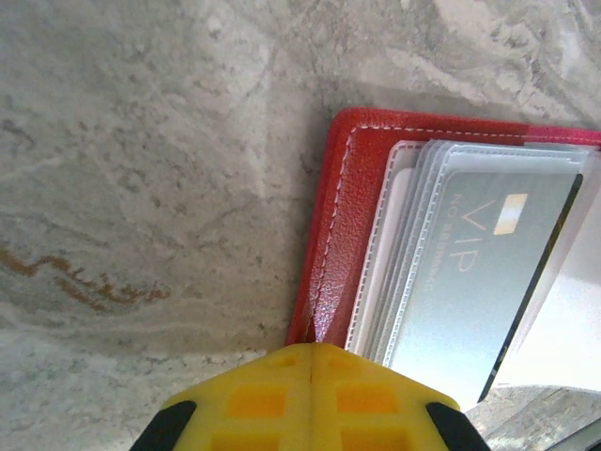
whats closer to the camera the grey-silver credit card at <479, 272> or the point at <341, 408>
the point at <341, 408>
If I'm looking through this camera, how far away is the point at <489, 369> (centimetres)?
roughly 12.7 centimetres
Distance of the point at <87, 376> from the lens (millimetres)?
roughly 71 millimetres
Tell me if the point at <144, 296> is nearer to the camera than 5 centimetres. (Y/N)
N
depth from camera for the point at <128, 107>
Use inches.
roughly 2.2 inches
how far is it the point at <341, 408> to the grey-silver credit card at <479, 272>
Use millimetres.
roughly 56 millimetres
